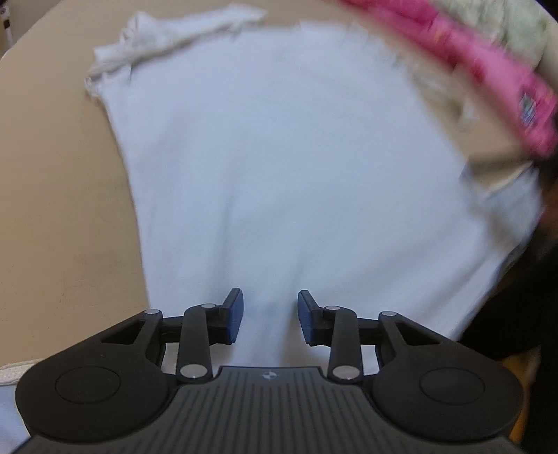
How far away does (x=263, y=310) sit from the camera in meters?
0.141

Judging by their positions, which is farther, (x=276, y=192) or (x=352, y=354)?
(x=276, y=192)

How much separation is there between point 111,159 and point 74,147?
0.146 feet

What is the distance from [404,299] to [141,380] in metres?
0.161

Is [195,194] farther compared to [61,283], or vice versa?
[195,194]

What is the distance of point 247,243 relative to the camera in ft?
0.533

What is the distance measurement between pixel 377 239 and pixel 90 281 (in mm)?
192

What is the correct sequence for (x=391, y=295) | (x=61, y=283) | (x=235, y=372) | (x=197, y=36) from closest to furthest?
(x=235, y=372) < (x=61, y=283) < (x=391, y=295) < (x=197, y=36)

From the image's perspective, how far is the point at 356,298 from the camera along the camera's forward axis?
15.2cm

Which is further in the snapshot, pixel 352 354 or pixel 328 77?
pixel 328 77

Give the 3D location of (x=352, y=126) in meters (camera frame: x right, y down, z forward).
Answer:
(0.079, -0.106, 0.236)

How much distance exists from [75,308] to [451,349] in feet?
0.594

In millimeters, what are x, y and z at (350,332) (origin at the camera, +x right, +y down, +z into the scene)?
(27, 34, 82)

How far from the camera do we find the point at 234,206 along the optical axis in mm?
175

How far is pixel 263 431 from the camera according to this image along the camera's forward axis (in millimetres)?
43

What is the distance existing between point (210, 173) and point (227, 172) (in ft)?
0.040

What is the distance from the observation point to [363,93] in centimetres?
27.5

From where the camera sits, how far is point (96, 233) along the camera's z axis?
14.3 cm

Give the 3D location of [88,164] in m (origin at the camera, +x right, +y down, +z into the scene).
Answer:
(-0.145, -0.054, 0.162)

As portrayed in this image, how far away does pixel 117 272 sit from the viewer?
13.8 cm

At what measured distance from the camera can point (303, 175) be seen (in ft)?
0.638

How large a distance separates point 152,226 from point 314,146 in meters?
0.144

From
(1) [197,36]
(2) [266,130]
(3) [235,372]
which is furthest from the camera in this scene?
(1) [197,36]
